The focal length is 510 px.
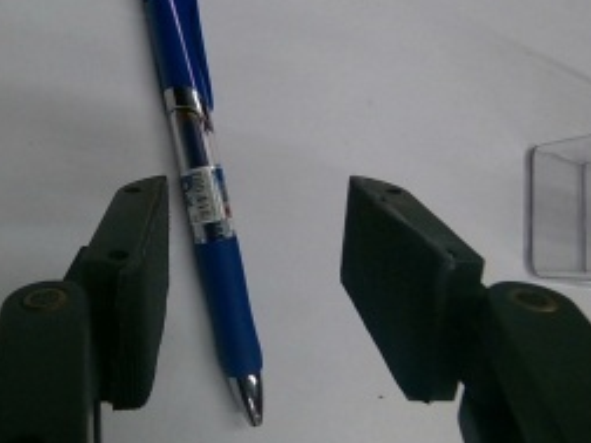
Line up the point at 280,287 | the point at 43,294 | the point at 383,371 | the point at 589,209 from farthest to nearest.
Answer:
the point at 589,209, the point at 383,371, the point at 280,287, the point at 43,294

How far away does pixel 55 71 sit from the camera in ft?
0.41

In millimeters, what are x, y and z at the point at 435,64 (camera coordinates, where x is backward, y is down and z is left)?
(-211, -63, -55)

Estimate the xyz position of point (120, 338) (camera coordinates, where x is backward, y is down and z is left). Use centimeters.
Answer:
(-6.8, 1.6, 2.4)

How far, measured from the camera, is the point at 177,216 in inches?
5.69

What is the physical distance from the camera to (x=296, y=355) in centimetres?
16.6

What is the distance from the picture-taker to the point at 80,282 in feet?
0.23

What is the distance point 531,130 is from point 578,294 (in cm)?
8.3

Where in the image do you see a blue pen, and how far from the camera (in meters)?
(205,179), 0.141 meters

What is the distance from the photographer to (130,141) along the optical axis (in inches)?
5.38

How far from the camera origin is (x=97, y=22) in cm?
13.3

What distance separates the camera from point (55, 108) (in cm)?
12.5

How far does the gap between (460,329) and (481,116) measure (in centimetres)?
16.6

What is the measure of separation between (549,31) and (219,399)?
0.757 feet

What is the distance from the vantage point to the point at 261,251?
0.16 m

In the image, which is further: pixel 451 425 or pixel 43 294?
pixel 451 425

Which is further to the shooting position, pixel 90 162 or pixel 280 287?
pixel 280 287

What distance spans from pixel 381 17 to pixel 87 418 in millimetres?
182
